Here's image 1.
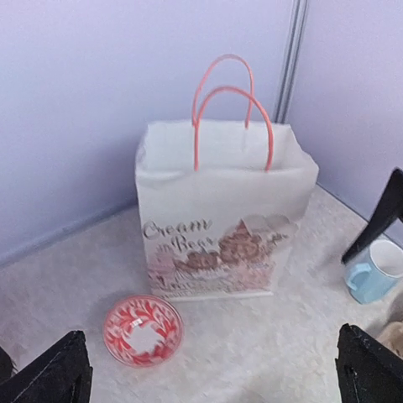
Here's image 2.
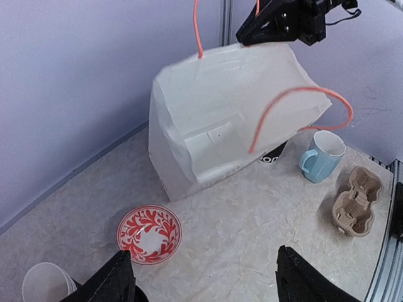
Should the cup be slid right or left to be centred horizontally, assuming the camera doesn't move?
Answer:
right
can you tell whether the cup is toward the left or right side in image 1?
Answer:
right
